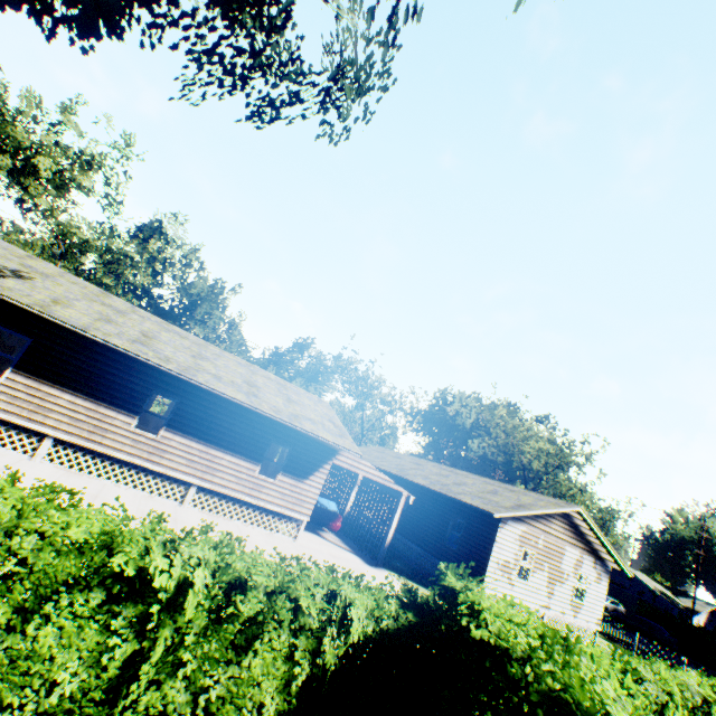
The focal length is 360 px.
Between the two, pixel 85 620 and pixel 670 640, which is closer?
pixel 85 620

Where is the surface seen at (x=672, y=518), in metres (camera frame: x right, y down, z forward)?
(68.67, 35.01, 78.06)

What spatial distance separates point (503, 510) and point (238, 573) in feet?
51.8

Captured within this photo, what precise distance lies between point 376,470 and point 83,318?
13.6 metres

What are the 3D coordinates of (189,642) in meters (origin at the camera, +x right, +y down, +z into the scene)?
(-2.10, 3.54, 4.46)

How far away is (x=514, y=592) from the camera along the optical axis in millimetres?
17844

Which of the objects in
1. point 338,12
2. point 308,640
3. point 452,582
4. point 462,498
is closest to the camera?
point 308,640

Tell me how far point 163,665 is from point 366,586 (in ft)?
10.3

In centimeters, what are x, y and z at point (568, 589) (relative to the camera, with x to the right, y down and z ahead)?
(1164, 1276, 1977)

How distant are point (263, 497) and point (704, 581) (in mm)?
91443

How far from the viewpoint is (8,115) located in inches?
842

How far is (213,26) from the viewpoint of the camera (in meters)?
9.92

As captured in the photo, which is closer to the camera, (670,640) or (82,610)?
(82,610)

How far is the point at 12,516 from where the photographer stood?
399 centimetres

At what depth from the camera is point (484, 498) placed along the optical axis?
766 inches

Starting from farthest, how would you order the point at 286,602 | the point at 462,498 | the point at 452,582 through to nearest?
the point at 462,498 > the point at 452,582 > the point at 286,602

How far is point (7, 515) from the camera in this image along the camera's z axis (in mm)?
3918

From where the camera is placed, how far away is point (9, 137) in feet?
71.5

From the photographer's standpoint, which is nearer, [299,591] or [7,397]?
[299,591]

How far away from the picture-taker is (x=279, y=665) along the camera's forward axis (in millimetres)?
4992

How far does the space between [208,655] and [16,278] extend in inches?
568

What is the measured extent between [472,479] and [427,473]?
3.04 meters

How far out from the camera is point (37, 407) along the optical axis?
12.0m
